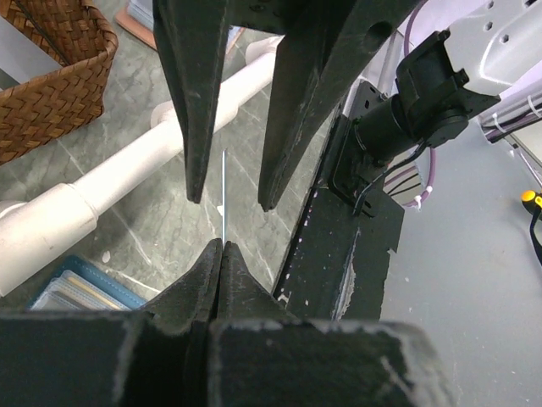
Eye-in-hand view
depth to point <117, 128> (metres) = 0.293
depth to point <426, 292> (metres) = 0.436
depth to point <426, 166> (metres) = 0.532
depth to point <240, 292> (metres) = 0.090
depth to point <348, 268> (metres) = 0.378
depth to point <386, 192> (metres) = 0.462
